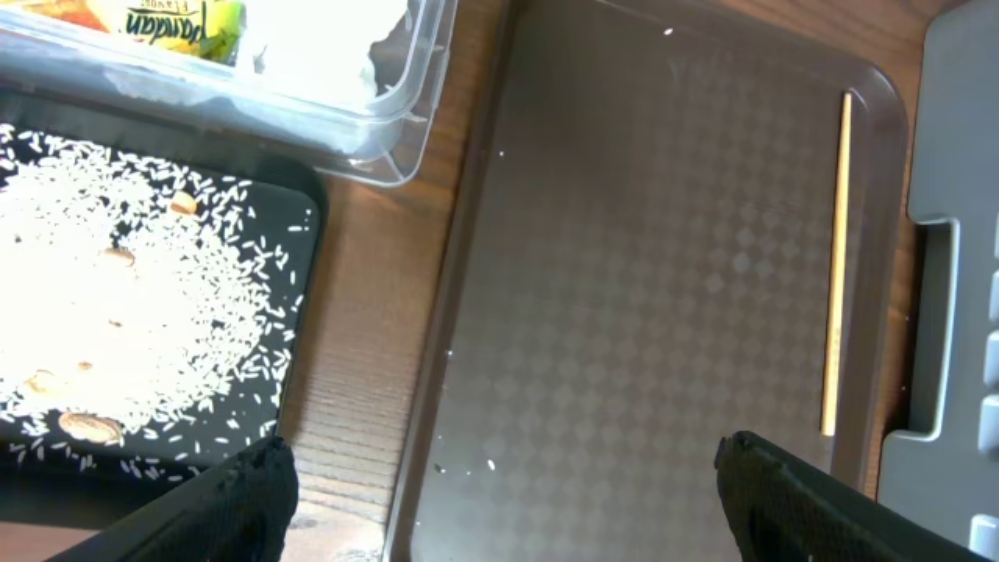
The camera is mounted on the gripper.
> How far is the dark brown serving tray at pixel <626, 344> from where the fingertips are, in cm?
23.8
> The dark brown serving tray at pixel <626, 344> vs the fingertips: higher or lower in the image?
higher
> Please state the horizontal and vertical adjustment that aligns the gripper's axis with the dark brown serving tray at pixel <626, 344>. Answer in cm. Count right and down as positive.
[7.8, 10.4]
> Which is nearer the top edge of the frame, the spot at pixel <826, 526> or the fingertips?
the fingertips
